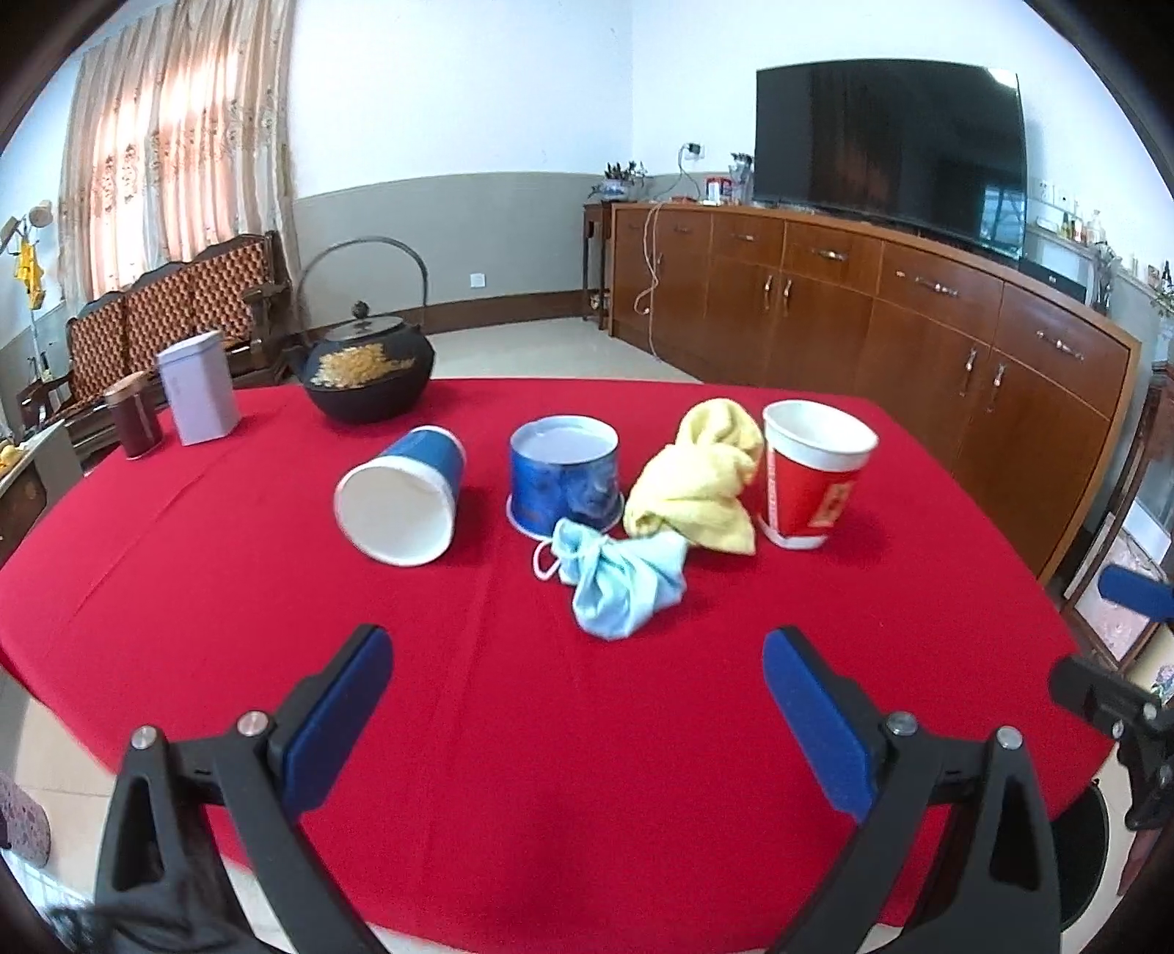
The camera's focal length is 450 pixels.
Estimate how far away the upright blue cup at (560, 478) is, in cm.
28.6
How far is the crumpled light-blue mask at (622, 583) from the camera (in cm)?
23.4
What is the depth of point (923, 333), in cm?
85.4
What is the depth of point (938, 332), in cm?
80.9
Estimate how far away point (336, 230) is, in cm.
187.6
